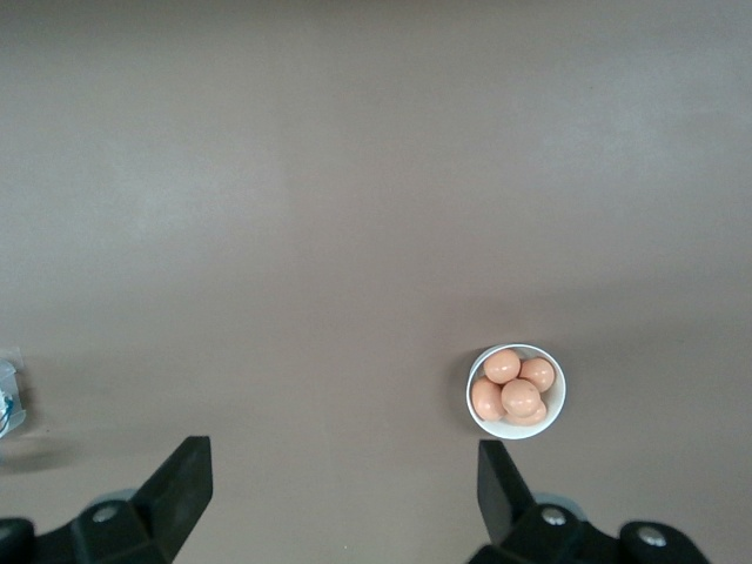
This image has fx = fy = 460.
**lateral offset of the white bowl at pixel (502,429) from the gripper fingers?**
To line the gripper up with the white bowl, it needs to move 16 centimeters to the right.

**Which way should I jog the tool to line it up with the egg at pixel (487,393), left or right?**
To reach the egg at pixel (487,393), the hand has to go right.

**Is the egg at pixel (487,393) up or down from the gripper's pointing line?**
For pointing at the egg at pixel (487,393), the required vertical shift in the tool frame is down.

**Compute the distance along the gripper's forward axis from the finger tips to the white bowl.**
The along-axis distance from the fingertips to the white bowl works out to 36 centimeters.

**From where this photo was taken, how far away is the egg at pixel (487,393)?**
Judging by eye, the egg at pixel (487,393) is 54 centimeters from the camera.

